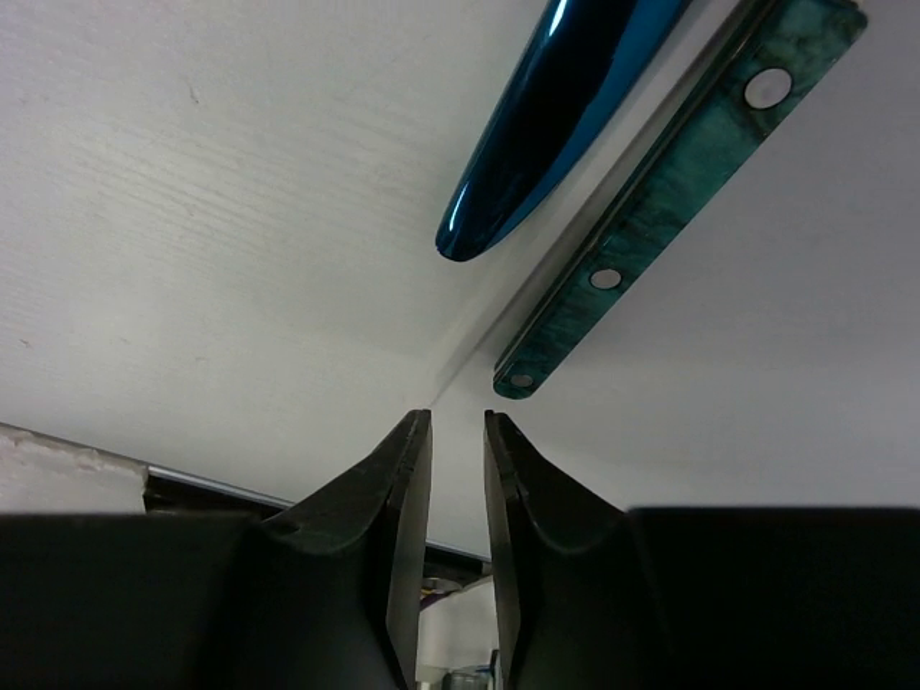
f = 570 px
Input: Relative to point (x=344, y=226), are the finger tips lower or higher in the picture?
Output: Lower.
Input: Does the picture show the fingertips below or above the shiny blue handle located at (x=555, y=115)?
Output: Below.
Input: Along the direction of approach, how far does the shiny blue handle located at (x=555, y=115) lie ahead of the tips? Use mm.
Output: ~6 mm.
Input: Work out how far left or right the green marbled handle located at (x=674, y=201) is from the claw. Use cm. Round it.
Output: 4 cm to the right.
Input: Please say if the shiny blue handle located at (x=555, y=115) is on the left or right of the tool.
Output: Right.
